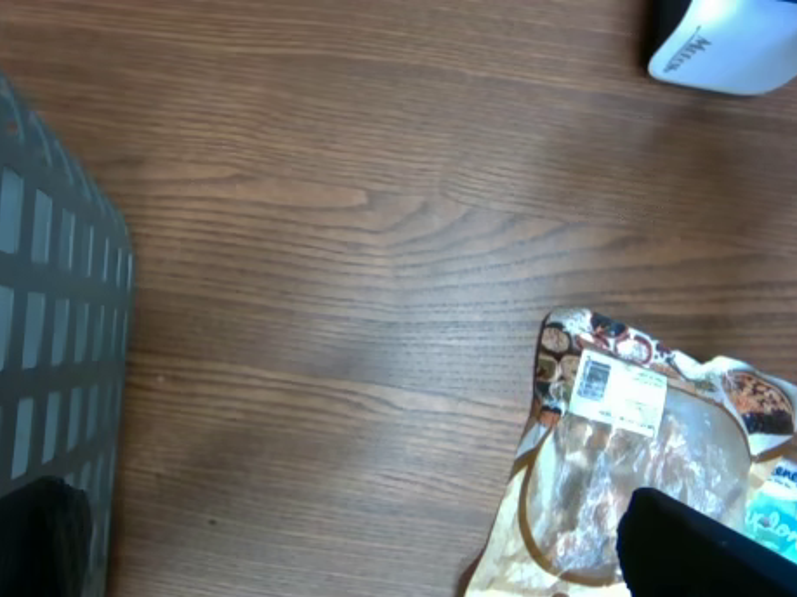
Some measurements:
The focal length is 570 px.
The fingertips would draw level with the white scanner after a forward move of 11.7 inches.
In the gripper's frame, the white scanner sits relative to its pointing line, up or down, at 2.7 inches up.
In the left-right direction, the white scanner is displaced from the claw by 9.0 inches to the right.
